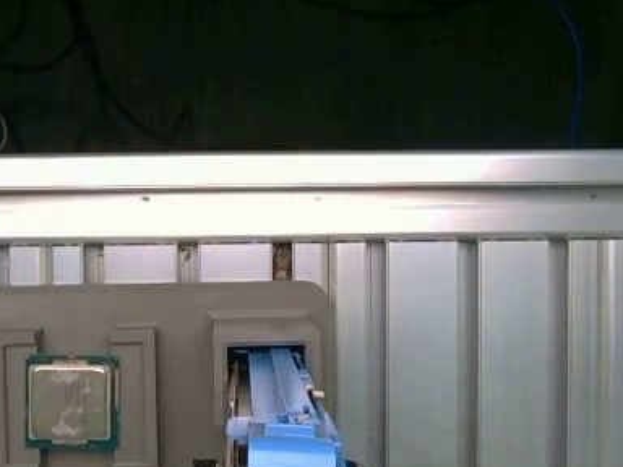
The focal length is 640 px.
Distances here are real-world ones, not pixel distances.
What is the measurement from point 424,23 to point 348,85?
170 millimetres

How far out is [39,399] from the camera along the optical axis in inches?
9.53

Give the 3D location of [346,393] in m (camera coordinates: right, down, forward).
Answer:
(0.014, 0.069, 0.278)

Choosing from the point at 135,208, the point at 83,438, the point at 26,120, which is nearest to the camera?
the point at 83,438

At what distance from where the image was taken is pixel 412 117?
1.14 m

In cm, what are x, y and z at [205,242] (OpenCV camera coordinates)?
(-4.5, 0.4, 27.0)

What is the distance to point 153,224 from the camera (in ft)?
0.88

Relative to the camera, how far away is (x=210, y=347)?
26.2cm

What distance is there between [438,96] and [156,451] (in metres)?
0.99

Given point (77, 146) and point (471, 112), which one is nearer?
point (77, 146)

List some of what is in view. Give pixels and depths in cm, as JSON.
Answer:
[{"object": "ribbed table", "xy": [539, 378], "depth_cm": 28.8}, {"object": "grey holder", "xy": [167, 312], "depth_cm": 25.9}, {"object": "disk", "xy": [278, 401], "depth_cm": 16.8}]

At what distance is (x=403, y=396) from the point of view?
0.28 metres

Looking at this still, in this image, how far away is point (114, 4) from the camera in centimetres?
107.0

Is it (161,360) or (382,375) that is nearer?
(161,360)

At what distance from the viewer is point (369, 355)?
279mm

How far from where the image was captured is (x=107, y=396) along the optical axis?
0.805ft

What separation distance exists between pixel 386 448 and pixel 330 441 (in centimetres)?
15.6

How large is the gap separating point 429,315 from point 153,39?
0.93 m
